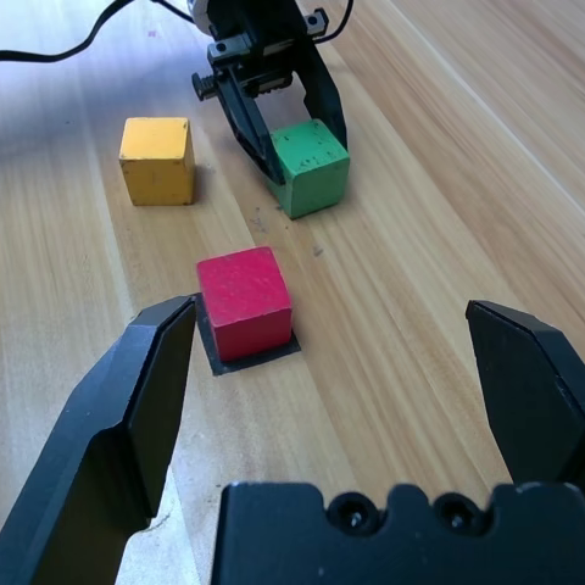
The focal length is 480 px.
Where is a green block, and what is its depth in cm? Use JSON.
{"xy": [313, 159], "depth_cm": 29.6}
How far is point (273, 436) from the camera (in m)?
0.237
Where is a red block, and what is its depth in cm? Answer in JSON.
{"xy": [243, 285], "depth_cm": 24.1}
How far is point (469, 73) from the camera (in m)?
0.415
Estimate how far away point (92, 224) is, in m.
0.301
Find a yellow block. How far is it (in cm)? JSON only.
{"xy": [156, 151], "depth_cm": 28.5}
